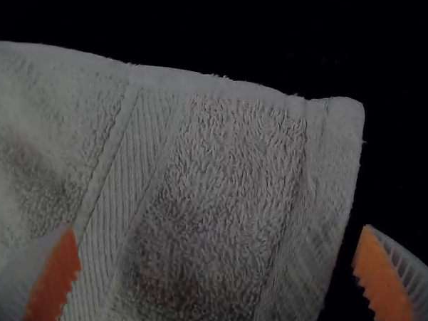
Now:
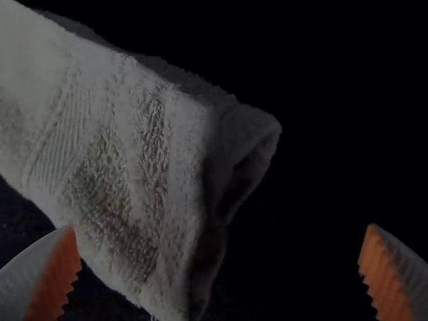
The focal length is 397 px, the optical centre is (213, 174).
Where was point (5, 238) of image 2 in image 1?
out of view
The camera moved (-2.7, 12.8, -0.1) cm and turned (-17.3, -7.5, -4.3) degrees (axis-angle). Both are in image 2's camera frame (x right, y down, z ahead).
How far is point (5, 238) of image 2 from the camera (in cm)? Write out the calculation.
Match in image 1: out of view, so can't triangulate
Estimated depth ≈ 21.5 cm
